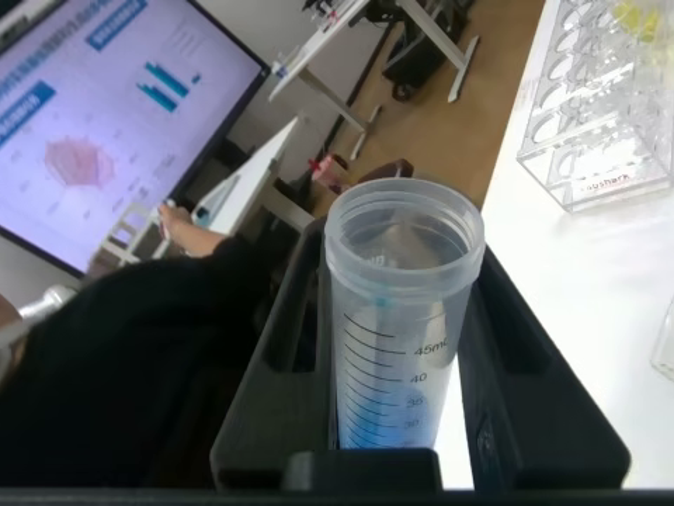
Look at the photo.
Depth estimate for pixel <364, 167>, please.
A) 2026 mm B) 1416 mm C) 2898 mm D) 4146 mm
C
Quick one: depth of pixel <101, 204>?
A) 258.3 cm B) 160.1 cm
A
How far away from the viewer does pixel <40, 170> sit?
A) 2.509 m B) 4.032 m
A
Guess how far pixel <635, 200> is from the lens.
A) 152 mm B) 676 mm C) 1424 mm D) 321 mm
D
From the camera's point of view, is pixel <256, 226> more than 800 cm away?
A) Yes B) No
B
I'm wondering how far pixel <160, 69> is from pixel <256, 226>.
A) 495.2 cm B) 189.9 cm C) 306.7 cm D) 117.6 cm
D
